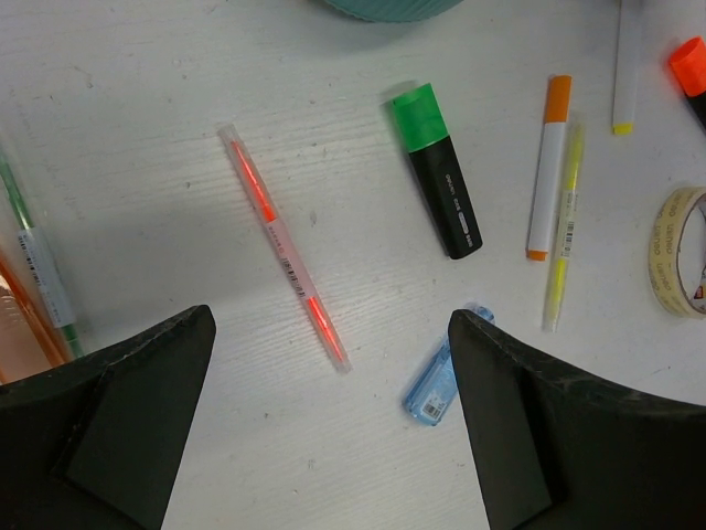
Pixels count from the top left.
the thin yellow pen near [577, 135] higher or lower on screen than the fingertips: Higher.
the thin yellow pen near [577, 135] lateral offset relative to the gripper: Right by 0.165m.
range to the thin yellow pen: 0.297m.
